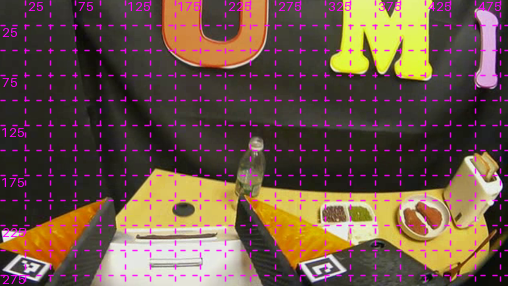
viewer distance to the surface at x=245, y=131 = 660 mm
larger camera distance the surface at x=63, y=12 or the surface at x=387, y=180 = The surface at x=387, y=180
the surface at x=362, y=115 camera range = 643 mm
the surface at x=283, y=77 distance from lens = 594 mm
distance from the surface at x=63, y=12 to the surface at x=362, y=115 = 830 mm
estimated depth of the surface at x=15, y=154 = 437 mm
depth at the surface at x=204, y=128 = 656 mm
